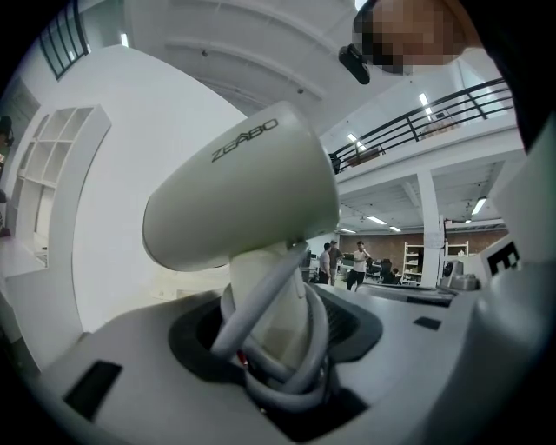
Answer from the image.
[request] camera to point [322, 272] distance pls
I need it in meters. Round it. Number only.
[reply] 3.2
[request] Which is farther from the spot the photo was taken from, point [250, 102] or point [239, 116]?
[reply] point [250, 102]
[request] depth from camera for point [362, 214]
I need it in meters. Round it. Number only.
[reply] 4.1
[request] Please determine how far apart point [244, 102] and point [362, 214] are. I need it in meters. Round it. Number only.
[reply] 5.7
